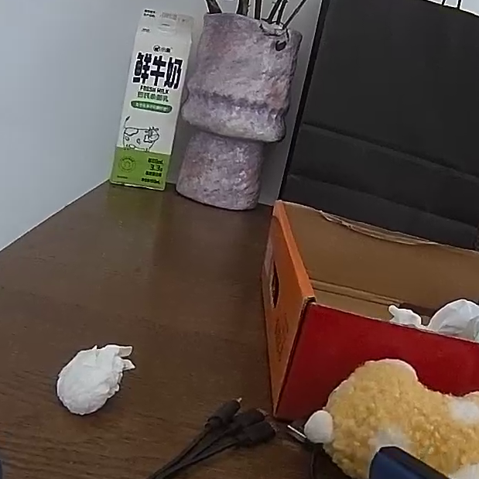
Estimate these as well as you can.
Looking through the camera, the orange-edged cardboard box at (335, 275) is about 498 mm away.
The span of the white tissue at (90, 379) along its longest direction is 42 mm.
From the image, the width of the white tissue at (90, 379) is estimated at 29 mm.
In this photo, of the white tissue at (90, 379) and the milk carton, the one closer to the camera is the white tissue.
